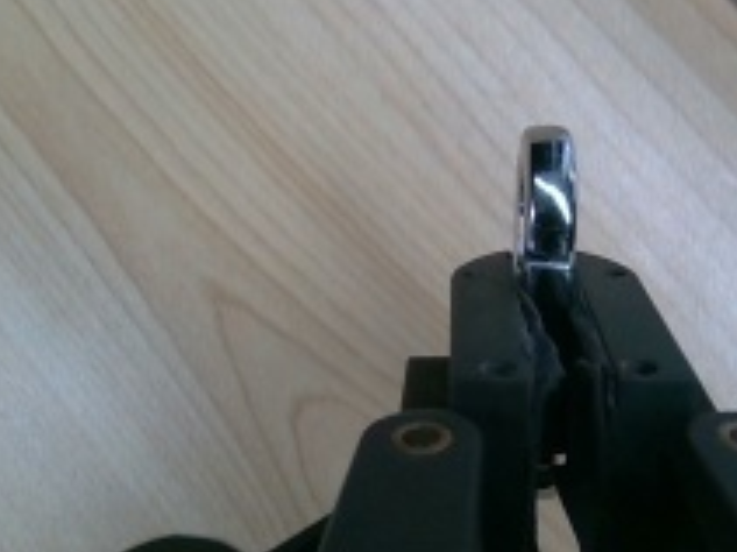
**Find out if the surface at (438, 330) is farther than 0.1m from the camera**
yes

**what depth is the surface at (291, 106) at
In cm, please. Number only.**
17.2

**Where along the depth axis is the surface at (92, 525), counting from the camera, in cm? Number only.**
16.8

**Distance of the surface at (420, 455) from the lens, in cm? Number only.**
6.9

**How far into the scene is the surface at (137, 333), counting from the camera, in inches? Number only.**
6.7

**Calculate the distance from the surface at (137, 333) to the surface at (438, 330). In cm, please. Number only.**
6.5

